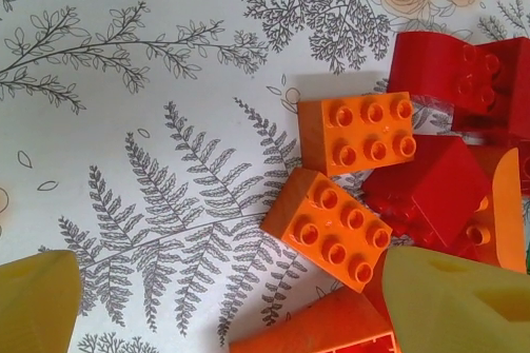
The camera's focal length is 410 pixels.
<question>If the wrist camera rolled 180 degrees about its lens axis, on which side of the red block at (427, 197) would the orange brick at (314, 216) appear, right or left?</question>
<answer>Right.</answer>
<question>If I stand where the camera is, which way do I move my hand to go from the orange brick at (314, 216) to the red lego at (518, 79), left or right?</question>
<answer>Right.</answer>
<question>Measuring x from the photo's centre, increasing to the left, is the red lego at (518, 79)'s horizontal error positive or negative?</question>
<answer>Negative.</answer>
